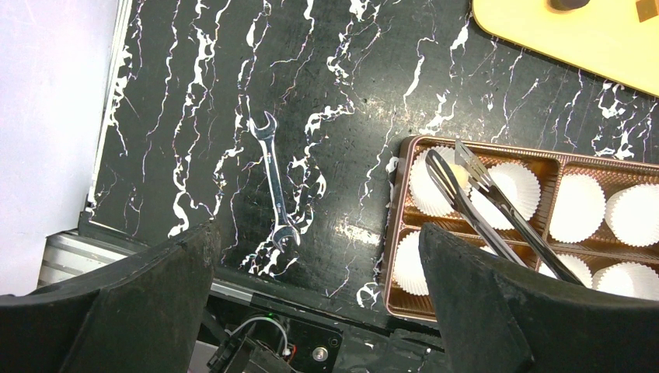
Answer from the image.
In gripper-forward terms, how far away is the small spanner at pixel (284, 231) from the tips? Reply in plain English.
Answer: The approach depth from the fingertips to the small spanner at pixel (284, 231) is about 149 millimetres.
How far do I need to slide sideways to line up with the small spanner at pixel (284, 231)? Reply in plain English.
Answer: To be in line with the small spanner at pixel (284, 231), the fingertips should slide 46 millimetres to the left.
